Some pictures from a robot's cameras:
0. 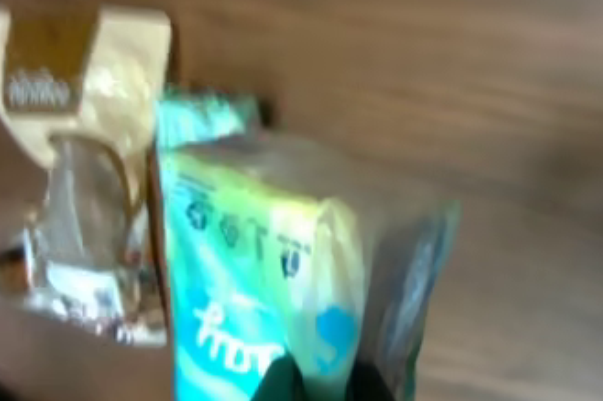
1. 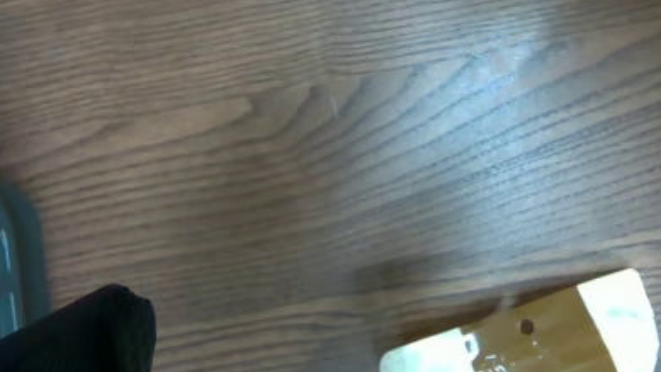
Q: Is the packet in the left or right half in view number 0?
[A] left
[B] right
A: A
